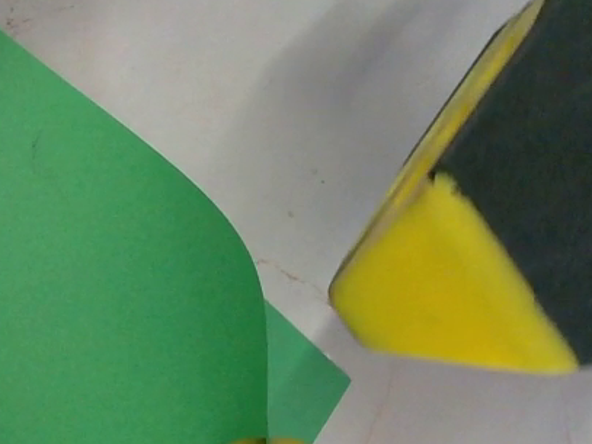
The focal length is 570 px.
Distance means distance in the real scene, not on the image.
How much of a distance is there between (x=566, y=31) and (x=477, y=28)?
0.150 m

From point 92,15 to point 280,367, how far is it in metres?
0.103

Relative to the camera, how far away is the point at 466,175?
3.20 inches

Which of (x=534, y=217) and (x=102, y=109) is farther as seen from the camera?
(x=102, y=109)

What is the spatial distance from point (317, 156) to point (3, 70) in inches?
3.38

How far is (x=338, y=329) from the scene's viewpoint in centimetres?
16.2

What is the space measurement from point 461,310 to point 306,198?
0.272 ft

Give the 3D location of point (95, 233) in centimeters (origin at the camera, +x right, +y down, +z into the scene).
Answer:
(-4.8, 0.3, 13.4)

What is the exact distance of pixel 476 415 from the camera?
18.1 centimetres

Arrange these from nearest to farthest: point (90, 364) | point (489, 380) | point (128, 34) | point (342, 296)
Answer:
point (342, 296)
point (90, 364)
point (128, 34)
point (489, 380)

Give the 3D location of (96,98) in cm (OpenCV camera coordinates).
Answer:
(-5.0, -3.1, 14.1)

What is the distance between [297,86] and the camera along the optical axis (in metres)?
0.172

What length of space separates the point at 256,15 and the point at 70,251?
0.088 m

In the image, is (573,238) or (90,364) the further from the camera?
(90,364)

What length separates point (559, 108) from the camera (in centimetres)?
7.8

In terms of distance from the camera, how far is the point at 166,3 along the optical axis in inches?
6.14

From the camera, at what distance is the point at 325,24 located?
181 millimetres

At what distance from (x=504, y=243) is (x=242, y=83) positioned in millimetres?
101

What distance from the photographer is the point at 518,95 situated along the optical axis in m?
0.079

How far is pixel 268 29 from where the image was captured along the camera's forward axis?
171 mm

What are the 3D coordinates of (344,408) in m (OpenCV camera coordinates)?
(0.013, 0.052, 0.158)

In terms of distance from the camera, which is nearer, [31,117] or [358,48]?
[31,117]

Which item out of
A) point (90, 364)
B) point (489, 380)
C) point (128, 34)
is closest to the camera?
point (90, 364)
